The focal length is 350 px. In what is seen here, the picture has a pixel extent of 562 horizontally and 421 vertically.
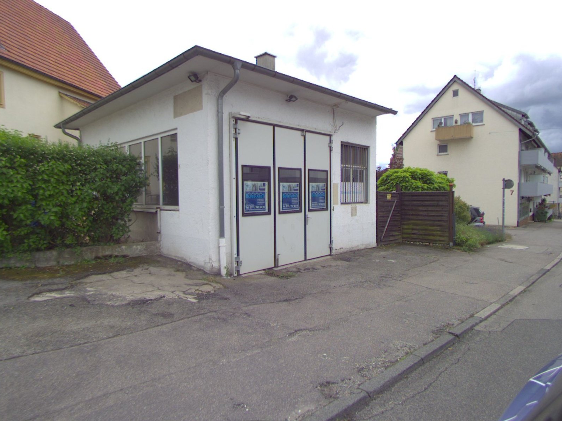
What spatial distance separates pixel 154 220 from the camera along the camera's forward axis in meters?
8.56

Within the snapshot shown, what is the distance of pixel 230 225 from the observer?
7248 mm

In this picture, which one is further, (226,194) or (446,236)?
(446,236)

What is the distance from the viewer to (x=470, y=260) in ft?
32.6

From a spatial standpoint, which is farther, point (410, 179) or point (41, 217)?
point (410, 179)

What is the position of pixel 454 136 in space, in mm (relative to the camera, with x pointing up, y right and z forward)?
(6922, 16855, 34954)

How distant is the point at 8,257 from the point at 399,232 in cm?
1166

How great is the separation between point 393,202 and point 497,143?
85.6 ft

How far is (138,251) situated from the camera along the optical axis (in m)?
7.96

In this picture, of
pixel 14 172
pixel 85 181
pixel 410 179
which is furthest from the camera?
pixel 410 179

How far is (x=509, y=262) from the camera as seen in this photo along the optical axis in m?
9.82

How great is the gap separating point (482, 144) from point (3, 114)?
1423 inches

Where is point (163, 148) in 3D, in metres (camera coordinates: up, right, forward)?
(1.45, -2.83, 8.25)

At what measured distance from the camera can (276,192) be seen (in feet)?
26.3

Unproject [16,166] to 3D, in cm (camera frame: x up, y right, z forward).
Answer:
(83, -515, 649)

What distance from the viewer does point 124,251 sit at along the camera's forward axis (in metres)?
7.79

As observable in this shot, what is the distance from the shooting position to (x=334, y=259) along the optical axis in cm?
914

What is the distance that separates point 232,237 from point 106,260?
2.80m

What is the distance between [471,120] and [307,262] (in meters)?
31.2

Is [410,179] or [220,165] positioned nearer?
[220,165]

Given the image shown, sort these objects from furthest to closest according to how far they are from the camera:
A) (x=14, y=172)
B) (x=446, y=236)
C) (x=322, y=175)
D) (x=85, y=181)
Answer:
(x=446, y=236) > (x=322, y=175) > (x=85, y=181) > (x=14, y=172)

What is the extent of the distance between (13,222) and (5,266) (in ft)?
2.81

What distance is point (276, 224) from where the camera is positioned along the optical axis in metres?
8.12
